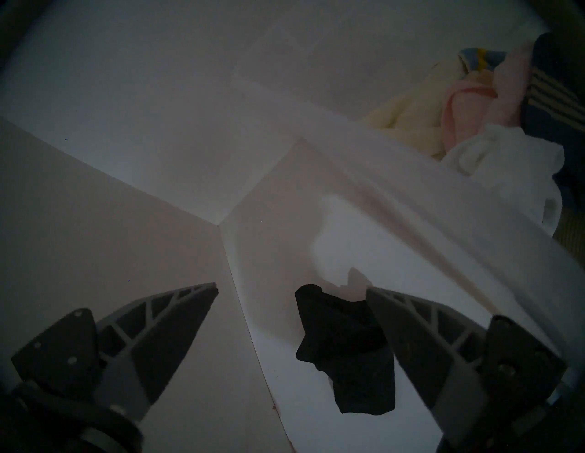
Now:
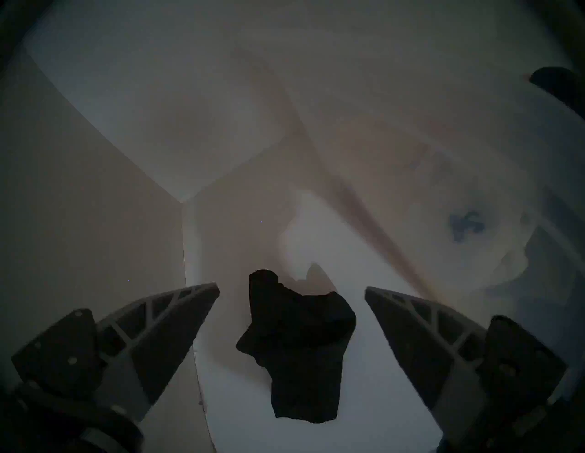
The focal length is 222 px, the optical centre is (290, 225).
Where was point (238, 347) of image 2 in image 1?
[297, 357]
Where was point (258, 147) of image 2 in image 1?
[275, 158]
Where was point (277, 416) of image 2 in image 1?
[342, 412]
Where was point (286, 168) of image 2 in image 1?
[306, 174]
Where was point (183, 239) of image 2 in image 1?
[227, 260]
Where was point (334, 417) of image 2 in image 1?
[392, 408]
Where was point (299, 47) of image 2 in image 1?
[289, 51]
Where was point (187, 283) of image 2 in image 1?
[241, 301]
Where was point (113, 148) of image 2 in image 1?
[143, 196]
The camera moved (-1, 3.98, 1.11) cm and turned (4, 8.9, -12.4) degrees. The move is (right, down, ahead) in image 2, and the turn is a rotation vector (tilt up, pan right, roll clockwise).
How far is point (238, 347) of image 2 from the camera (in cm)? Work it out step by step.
Same point in image 1: (297, 357)
Lens distortion: too large to triangulate
Depth ≈ 23.4 cm
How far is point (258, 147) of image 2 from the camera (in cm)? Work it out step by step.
Same point in image 1: (275, 158)
Lens distortion: small
Corrected for the turn = (275, 158) rotated by (-4, -8.9, 12.4) degrees = (254, 168)
Shift in y = 168 - 147 = 21 px
Pixels from centre = 168 - 225 = -57 px
Depth = (focal length * move down - pixels from centre * move ahead) / shift = (222 * 3.98 - (-57) * 1.11) / 21 = (883.56 - (-63.27)) / 21 = 946.83 / 21 = 45.1 cm
